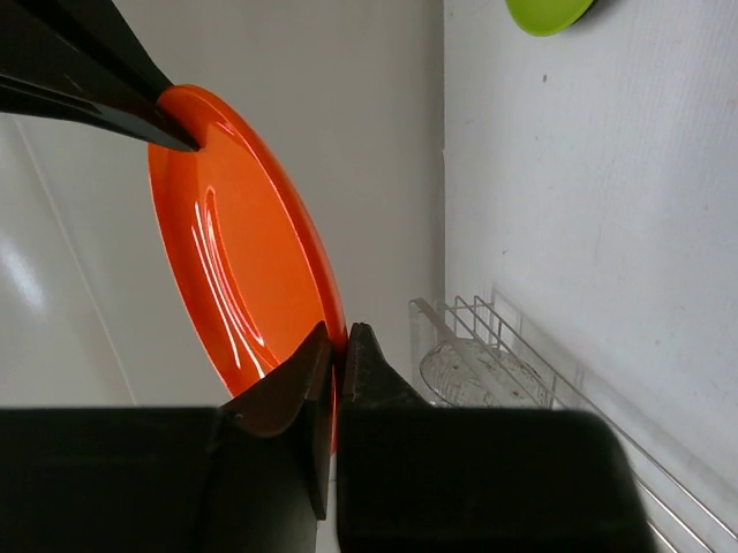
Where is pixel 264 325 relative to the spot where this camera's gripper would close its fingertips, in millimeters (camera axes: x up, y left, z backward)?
(-4, 39, -59)

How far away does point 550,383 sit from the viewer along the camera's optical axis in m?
0.510

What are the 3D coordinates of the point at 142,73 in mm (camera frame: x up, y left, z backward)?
(71, 75, -154)

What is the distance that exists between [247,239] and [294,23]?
1.531 feet

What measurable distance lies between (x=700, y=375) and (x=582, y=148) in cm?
20.3

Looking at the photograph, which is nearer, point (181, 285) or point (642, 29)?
point (181, 285)

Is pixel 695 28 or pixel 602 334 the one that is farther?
pixel 602 334

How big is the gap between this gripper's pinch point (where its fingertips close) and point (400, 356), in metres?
0.695

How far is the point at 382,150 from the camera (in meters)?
0.649

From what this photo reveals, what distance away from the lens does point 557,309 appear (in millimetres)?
473

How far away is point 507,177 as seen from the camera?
51.4cm

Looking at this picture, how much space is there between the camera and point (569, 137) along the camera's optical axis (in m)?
0.405

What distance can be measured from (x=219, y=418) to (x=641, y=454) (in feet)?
1.523

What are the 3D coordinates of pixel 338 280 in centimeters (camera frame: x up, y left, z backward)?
(0.1, 3.5, -72.2)

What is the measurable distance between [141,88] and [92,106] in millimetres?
19

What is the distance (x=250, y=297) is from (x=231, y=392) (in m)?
0.055

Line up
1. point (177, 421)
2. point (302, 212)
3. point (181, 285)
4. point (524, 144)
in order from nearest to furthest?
point (177, 421) < point (302, 212) < point (181, 285) < point (524, 144)

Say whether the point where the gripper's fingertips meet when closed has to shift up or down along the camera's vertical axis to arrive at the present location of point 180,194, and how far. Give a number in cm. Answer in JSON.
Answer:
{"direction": "up", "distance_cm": 5.7}

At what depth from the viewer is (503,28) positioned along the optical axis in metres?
0.464

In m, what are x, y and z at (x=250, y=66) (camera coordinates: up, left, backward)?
(0.266, 0.135, -0.556)

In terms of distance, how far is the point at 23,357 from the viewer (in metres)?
0.638

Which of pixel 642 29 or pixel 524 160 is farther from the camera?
pixel 524 160

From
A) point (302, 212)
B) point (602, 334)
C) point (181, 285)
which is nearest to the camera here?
point (302, 212)

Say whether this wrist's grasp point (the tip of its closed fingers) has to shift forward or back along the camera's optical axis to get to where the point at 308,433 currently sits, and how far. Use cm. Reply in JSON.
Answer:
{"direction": "back", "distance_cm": 7.0}

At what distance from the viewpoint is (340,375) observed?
5.10 inches

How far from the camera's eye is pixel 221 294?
229mm

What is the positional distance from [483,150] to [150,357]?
56.3 cm
